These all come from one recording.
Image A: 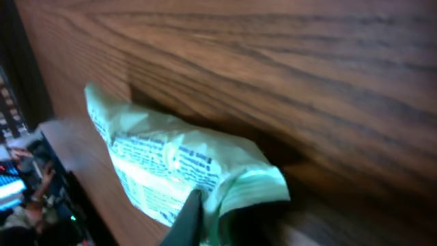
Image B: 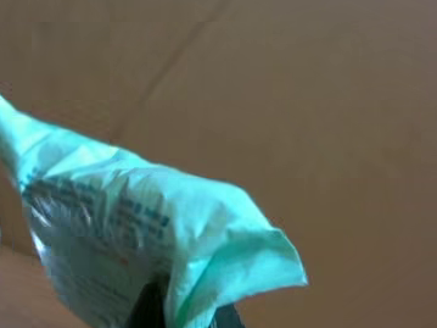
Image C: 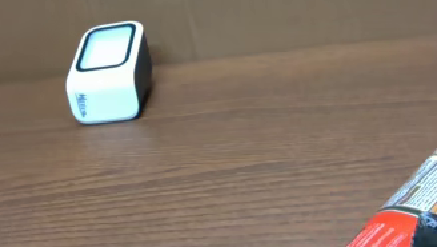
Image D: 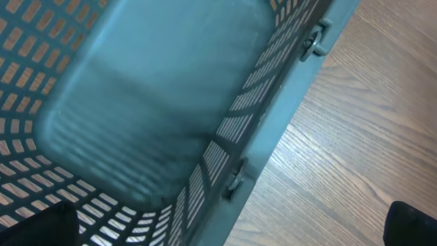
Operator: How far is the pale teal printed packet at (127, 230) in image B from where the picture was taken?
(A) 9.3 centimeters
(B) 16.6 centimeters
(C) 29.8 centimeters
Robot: A
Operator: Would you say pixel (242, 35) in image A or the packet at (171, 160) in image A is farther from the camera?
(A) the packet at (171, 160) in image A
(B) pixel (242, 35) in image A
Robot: A
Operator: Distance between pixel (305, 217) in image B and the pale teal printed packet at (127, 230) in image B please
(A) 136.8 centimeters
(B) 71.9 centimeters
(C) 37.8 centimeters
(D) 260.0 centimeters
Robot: C
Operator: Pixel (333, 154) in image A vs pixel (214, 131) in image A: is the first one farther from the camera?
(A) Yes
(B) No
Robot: B
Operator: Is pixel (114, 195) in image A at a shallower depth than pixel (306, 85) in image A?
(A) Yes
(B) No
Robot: B
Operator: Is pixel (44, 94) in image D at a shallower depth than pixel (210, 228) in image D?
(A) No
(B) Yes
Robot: A
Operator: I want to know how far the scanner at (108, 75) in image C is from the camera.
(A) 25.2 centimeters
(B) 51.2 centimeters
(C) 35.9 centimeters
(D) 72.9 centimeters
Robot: B
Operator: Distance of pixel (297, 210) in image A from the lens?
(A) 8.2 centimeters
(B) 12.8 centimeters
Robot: A
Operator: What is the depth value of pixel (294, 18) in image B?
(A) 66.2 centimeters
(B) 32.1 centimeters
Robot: B
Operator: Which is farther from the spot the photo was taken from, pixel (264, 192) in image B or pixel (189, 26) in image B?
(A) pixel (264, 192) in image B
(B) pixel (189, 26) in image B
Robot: A
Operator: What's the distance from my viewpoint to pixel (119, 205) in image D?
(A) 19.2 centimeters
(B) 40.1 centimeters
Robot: B
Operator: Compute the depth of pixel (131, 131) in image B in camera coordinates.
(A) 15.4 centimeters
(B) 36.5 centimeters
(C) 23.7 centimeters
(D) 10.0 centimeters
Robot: B
